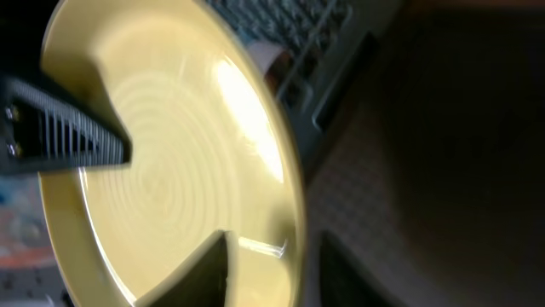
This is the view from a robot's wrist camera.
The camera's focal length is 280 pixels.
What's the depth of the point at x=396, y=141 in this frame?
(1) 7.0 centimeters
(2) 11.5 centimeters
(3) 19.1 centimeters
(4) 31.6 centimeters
(4) 31.6 centimeters
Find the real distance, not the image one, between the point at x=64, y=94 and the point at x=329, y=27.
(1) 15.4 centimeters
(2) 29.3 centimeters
(2) 29.3 centimeters
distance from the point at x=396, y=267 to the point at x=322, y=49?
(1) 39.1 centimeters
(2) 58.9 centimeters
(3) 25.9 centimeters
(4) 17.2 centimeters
(3) 25.9 centimeters
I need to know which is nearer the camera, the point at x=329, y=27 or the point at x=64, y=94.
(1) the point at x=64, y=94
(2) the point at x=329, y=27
(1) the point at x=64, y=94
